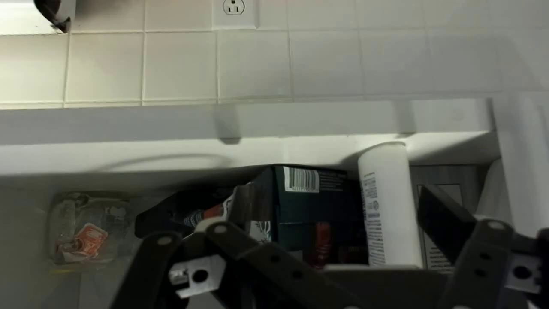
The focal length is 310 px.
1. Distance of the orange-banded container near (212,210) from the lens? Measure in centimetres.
I'd say 25.7 cm.
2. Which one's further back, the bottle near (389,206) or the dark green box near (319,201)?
The dark green box, it's more distant.
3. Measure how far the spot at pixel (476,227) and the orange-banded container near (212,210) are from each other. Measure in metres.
0.190 m
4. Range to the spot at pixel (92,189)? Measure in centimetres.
33.2 cm from the camera.
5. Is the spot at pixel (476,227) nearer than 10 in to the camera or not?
Yep.
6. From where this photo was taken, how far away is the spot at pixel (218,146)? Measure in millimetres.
Roughly 177 mm from the viewpoint.
